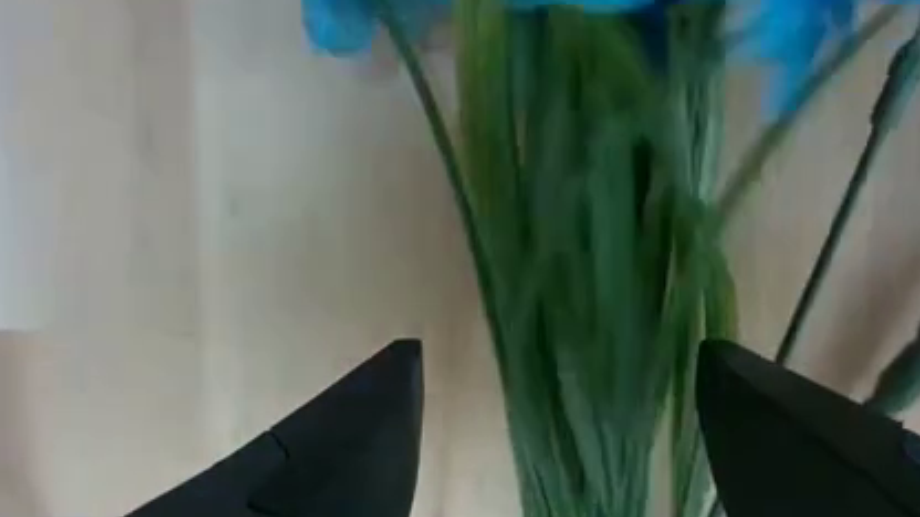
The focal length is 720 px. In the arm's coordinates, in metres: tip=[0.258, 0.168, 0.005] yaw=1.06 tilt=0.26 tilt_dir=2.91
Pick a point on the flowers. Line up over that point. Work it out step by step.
Flowers: pixel (580, 306)
Going straight down, the gripper lands at: (577, 372)
Offset right in the image ~ 0.000 m
Offset up in the image ~ 0.010 m
Image right, in the arm's axes = (cos(yaw), sin(yaw)) = (cos(1.06), sin(1.06)) = (0.489, 0.872)
Image up, in the arm's axes = (-sin(yaw), cos(yaw)) = (-0.872, 0.489)
Move = offset right * image right + offset up * image up = 0.000 * (0.489, 0.872) + 0.010 * (-0.872, 0.489) = (-0.009, 0.005) m
Target = tip + move = (0.258, 0.168) + (-0.009, 0.005) = (0.249, 0.173) m
Length of the move = sqrt((-0.009)**2 + 0.005**2) = 0.010 m
Lined up before the move (within 0.02 m)? 0.010 < 0.02, so yes
